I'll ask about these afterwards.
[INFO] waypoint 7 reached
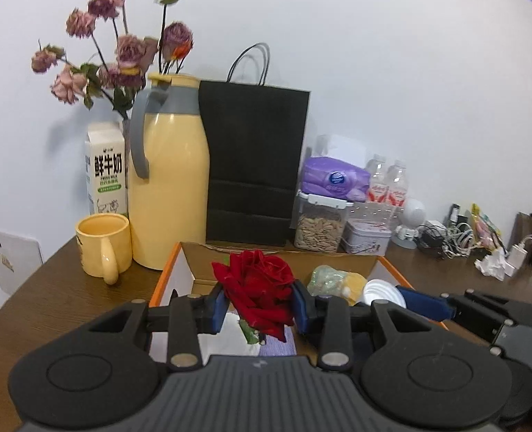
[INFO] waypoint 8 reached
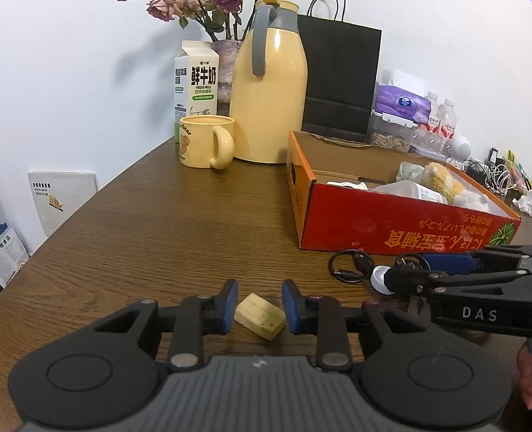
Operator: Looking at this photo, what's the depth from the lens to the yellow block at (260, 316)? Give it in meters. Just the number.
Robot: 0.163
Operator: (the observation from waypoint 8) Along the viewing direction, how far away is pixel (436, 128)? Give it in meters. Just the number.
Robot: 0.584
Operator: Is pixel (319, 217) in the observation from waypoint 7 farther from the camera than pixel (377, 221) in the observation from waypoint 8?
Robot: yes
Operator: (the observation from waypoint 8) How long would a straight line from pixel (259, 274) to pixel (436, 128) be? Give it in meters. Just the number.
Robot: 0.682
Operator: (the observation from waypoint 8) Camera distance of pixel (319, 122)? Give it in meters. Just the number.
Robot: 0.552
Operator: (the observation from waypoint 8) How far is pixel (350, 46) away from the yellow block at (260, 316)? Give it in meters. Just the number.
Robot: 0.567
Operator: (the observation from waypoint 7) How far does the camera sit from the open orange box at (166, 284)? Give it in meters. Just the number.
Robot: 0.268
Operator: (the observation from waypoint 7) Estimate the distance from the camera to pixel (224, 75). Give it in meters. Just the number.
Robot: 0.526
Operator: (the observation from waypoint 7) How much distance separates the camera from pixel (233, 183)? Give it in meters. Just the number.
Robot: 0.509
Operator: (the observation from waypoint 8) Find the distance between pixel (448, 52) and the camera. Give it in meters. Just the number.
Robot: 0.506
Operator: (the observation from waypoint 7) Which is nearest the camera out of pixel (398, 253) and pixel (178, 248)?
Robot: pixel (178, 248)
